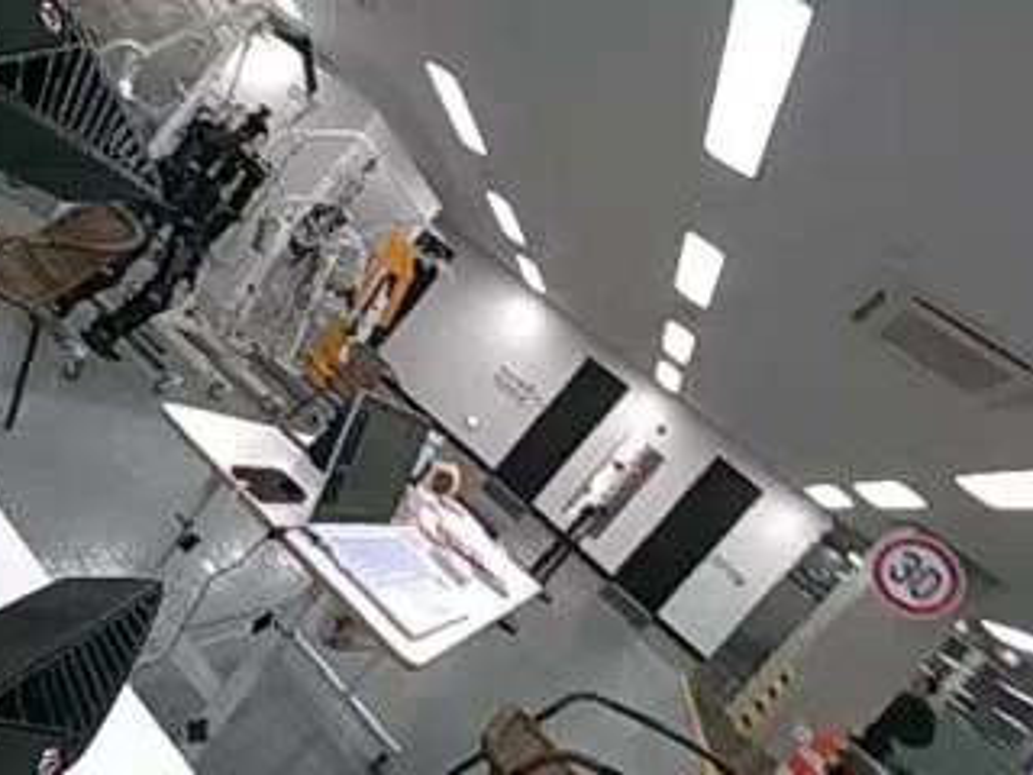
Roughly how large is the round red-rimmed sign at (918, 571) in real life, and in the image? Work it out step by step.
Actual size ≈ 44.8 cm
Opposite edges: (918, 534), (918, 615)
Size in the image = 615 - 534 = 81 px
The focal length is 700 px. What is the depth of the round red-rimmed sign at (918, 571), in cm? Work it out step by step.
Depth = focal length · actual size / size in the image = 700 · 44.8 / 81 = 387.2 cm
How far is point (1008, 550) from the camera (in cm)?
547.3
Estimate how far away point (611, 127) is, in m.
4.19
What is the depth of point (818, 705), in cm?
662.1
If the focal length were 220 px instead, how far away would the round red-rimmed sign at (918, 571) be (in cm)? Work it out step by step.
Depth = focal length · actual size / size in the image = 220 · 44.8 / 81 = 121.7 cm
